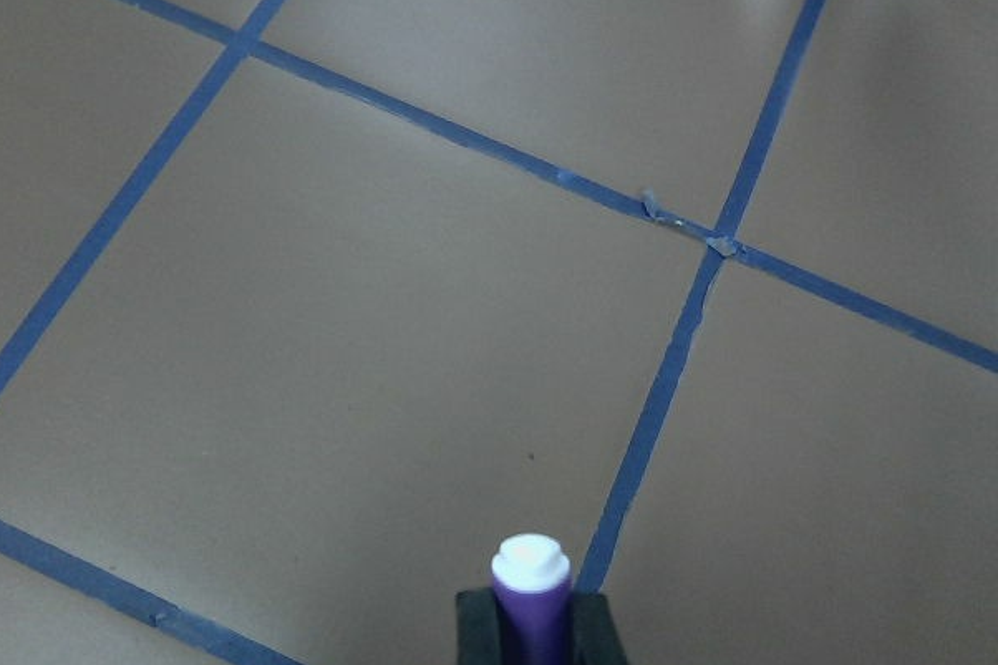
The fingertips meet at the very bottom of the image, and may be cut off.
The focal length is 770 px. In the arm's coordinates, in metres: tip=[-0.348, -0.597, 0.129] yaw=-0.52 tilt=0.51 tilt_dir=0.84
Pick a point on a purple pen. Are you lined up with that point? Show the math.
Purple pen: at (531, 634)
Where the gripper would land: (470, 655)
Error right in the picture ≈ -0.005 m (measured parallel to the ground, though from here the point appears right of the landing spot)
Error up in the picture ≈ 0.001 m
Picture right, in the arm's axes = (cos(yaw), sin(yaw)) = (cos(-0.52), sin(-0.52)) = (0.868, -0.497)
Picture up, in the arm's axes = (-sin(yaw), cos(yaw)) = (0.497, 0.868)
Move = error right × picture right + error up × picture up = -0.005 × (0.868, -0.497) + 0.001 × (0.497, 0.868) = (-0.004, 0.003) m
Target = tip + move = (-0.348, -0.597) + (-0.004, 0.003) = (-0.352, -0.594) m
Length of the move = √((-0.004)² + 0.003²) = 0.005 m
Lined up (within 0.02 m)? 0.005 < 0.02, so yes
